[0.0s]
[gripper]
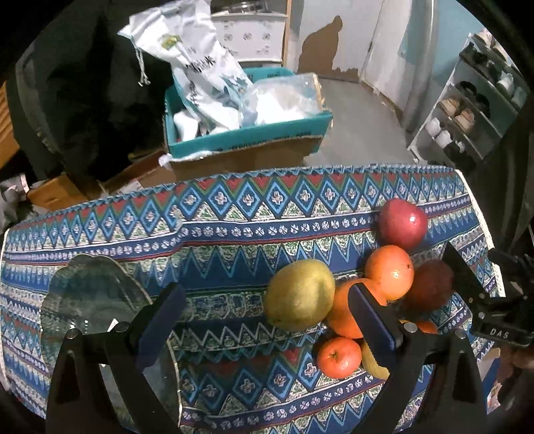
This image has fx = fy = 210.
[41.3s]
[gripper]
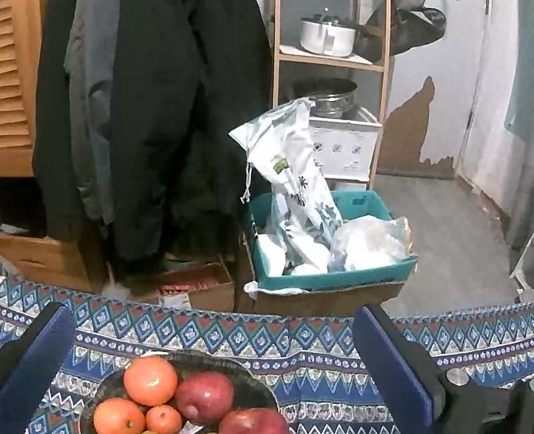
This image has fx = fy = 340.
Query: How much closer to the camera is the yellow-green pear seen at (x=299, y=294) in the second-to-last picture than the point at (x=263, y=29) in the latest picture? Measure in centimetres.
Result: 62 cm.
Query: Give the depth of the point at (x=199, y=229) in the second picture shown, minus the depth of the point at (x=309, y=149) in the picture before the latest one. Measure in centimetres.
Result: 29 cm.
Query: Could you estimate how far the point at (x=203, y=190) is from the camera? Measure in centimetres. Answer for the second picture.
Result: About 72 cm.
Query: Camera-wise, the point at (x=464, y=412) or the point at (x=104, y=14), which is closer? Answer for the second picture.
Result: The point at (x=464, y=412).
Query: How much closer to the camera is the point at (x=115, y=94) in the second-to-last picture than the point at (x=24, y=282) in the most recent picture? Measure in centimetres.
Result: 17 cm.
